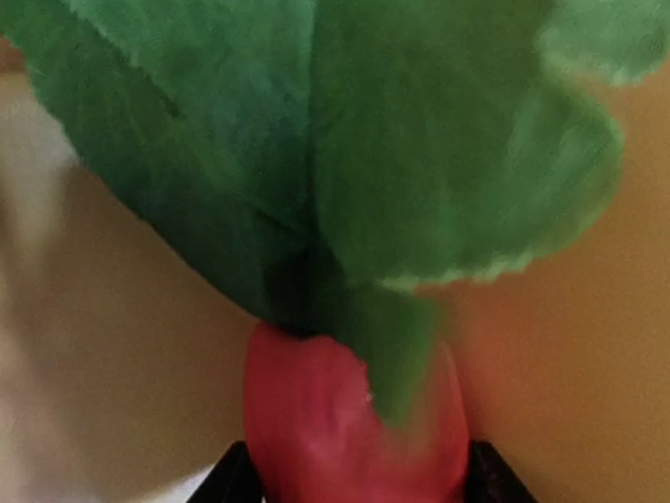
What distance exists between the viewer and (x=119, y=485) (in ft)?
0.323

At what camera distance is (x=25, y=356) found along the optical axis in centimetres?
8.8

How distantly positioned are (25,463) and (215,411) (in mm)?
46

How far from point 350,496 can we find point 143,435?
50mm

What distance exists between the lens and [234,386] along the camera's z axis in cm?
10.4

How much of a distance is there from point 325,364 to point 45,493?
0.248 ft

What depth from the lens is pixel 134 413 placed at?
9.7cm

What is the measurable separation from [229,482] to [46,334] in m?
0.046

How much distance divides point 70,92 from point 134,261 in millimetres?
34

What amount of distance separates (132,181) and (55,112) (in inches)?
0.78

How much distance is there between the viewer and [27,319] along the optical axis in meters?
0.087

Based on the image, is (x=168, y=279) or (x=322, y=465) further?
(x=168, y=279)

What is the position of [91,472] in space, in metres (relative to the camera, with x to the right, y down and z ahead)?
(-0.054, 0.049, 0.096)

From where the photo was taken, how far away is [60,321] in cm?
8.9

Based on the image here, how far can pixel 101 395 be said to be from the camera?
9.4 centimetres

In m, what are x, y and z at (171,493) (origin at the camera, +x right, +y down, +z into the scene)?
(-0.037, 0.055, 0.103)

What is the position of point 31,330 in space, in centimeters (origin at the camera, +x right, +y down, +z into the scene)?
(-6.0, 1.7, 8.8)

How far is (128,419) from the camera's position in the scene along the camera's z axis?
0.097m

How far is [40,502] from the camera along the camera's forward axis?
3.67 inches
